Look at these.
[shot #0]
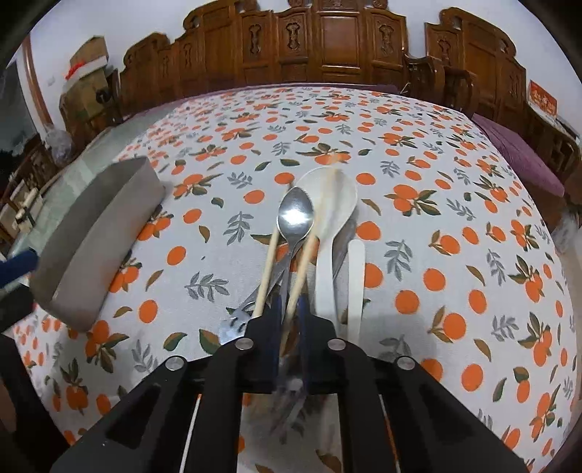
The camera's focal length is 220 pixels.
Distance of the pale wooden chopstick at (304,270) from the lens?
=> 5.5 in
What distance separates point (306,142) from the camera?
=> 11.0 in
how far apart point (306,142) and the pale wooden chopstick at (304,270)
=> 8.2 in
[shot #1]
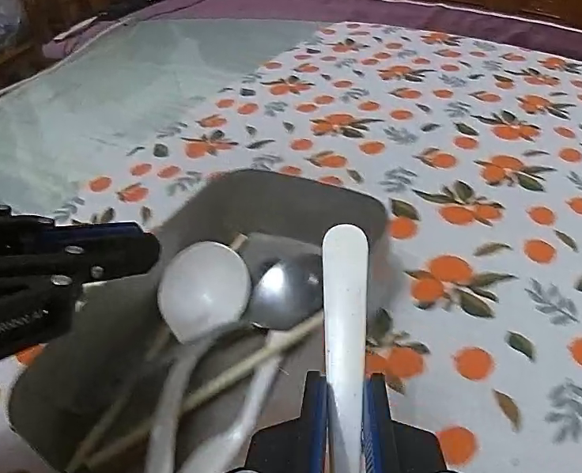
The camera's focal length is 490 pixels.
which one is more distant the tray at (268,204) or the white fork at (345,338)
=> the tray
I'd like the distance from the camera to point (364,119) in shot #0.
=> 12.8 in
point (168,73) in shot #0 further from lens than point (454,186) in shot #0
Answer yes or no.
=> yes
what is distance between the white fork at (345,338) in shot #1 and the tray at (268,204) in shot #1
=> 7.8 in
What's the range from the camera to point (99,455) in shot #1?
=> 8.9 in
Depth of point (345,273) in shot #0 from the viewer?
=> 6.2 in
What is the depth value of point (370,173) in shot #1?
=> 14.9 in
